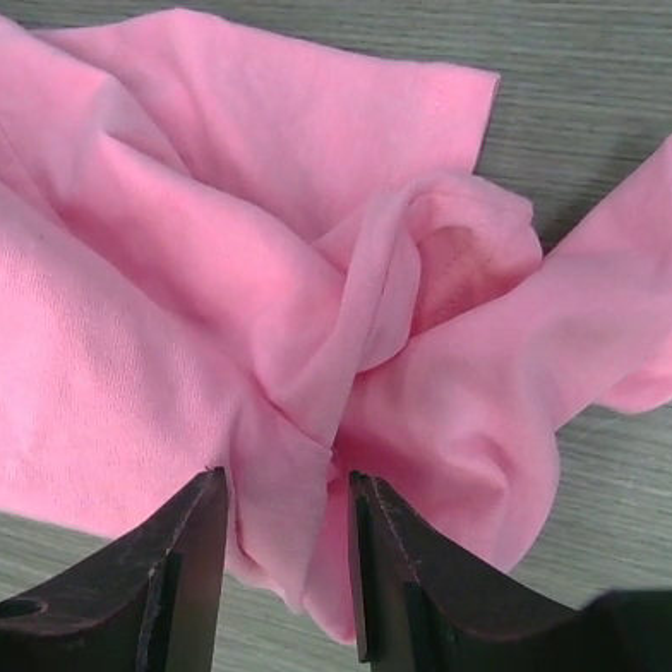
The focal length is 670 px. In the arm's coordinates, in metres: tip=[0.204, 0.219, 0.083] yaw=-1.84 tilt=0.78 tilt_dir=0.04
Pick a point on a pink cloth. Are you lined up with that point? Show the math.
Pink cloth: pixel (71, 270)
Where the gripper would land, going straight down: (293, 487)
Error right in the image ≈ -0.048 m
Error up in the image ≈ 0.048 m
Image right, in the arm's axes = (cos(yaw), sin(yaw)) = (cos(-1.84), sin(-1.84)) = (-0.266, -0.964)
Image up, in the arm's axes = (-sin(yaw), cos(yaw)) = (0.964, -0.266)
Move = error right × image right + error up × image up = -0.048 × (-0.266, -0.964) + 0.048 × (0.964, -0.266) = (0.059, 0.034) m
Target = tip + move = (0.204, 0.219) + (0.059, 0.034) = (0.263, 0.253) m
Length of the move = √(0.059² + 0.034²) = 0.068 m
Lined up (within 0.02 m)? 0.068 ≥ 0.02, so no
